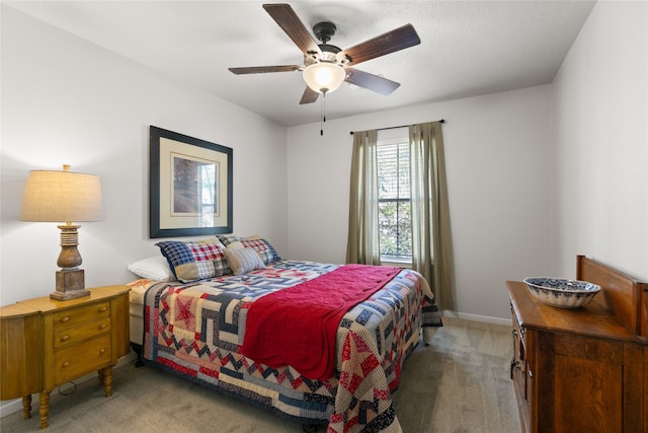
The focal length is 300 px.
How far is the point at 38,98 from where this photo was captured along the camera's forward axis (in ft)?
7.11

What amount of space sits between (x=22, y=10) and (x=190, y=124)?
1.43m

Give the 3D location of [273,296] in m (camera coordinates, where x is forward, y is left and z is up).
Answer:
(2.07, 0.35, -0.56)

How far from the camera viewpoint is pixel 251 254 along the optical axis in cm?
312

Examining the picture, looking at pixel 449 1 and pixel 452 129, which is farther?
pixel 452 129

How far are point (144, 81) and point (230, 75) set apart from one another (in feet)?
2.64

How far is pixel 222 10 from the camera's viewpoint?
2.06 m

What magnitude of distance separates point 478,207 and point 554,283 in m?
1.92

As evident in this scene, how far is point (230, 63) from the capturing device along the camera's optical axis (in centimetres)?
278

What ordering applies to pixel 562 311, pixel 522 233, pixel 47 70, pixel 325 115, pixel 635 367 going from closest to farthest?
pixel 635 367 → pixel 562 311 → pixel 47 70 → pixel 522 233 → pixel 325 115

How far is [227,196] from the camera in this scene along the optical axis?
12.2 ft

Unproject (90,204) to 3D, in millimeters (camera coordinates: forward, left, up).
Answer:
(2070, 1635, 85)

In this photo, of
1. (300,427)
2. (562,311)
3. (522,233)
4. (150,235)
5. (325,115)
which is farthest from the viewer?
(325,115)

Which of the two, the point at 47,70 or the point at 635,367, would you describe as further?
the point at 47,70

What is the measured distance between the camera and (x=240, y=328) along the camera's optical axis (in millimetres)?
1959

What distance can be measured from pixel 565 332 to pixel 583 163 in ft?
5.52

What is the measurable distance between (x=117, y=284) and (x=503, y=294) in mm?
4054

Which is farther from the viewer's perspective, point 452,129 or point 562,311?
point 452,129

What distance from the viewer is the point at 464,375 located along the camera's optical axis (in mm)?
2391

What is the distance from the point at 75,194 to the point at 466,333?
376 cm

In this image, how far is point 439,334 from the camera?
3242 mm

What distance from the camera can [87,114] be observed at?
244 centimetres

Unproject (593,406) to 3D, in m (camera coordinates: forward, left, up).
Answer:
(1.24, -1.14, -0.80)
